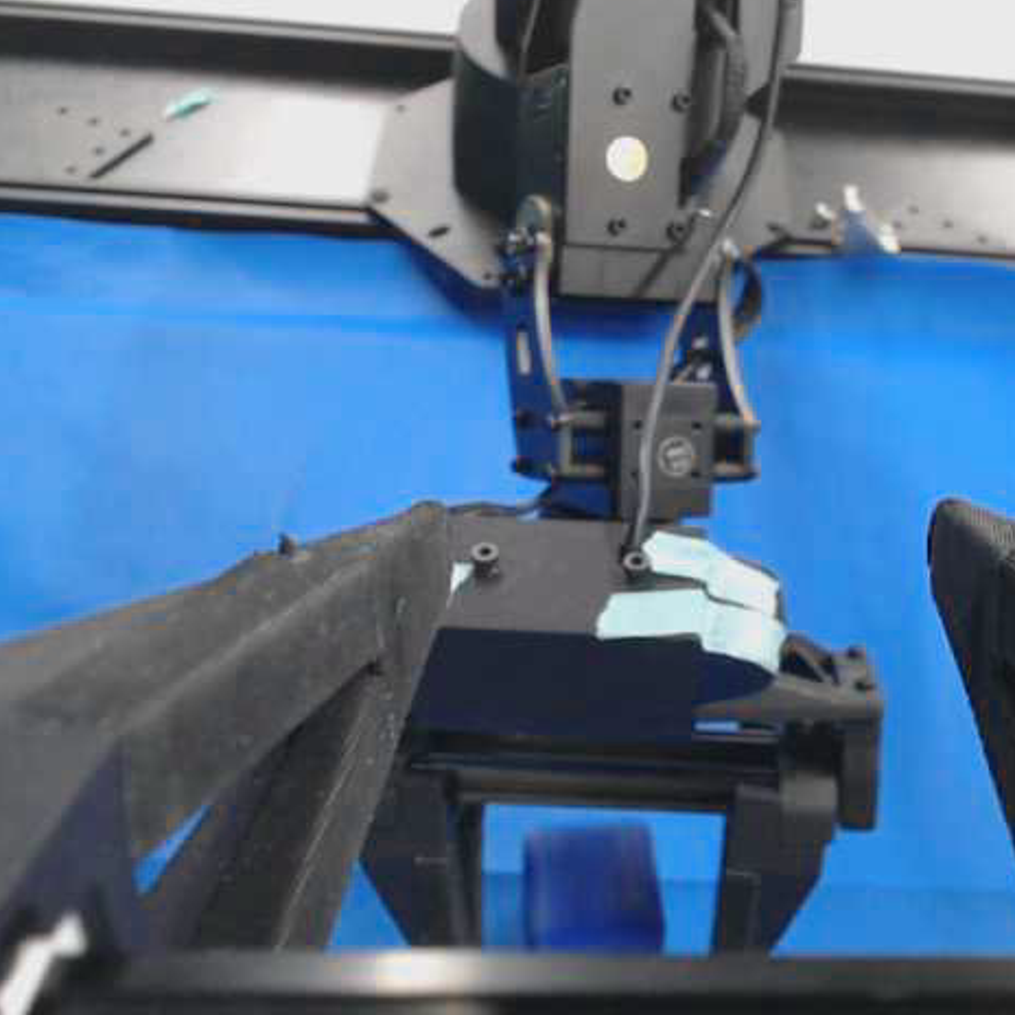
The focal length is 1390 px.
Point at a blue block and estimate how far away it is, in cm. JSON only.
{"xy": [593, 887], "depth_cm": 35.6}
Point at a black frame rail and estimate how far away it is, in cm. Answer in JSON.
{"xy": [213, 119], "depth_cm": 72.0}
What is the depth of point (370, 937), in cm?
42.3
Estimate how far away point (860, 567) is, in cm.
54.8
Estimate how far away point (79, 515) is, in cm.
52.8
